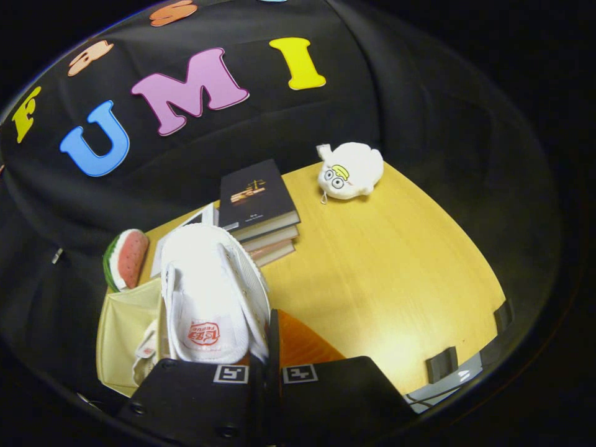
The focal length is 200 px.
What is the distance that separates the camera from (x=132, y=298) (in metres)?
0.273

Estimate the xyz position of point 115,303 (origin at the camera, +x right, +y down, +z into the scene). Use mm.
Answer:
(-372, 191, 263)

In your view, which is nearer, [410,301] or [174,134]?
[410,301]

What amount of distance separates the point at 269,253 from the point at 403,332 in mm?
331

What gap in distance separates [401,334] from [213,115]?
0.840 m

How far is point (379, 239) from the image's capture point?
42.0 centimetres

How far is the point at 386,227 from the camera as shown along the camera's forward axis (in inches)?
17.19

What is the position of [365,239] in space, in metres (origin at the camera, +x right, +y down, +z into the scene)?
(0.149, 0.040, 0.430)

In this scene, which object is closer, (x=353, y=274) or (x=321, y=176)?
(x=353, y=274)

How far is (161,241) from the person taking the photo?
55.4 centimetres

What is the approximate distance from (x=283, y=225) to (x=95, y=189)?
821 mm

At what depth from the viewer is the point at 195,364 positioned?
0.056 m

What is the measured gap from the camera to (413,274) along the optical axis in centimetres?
33.8

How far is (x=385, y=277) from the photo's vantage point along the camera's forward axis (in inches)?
13.98

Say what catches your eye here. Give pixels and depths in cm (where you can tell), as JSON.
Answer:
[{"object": "pale yellow storage box", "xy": [124, 335], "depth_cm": 23.9}, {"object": "white shoe", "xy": [211, 292]}]

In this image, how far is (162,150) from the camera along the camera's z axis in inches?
22.38

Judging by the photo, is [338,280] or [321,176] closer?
[338,280]

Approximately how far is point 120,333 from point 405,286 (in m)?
0.581
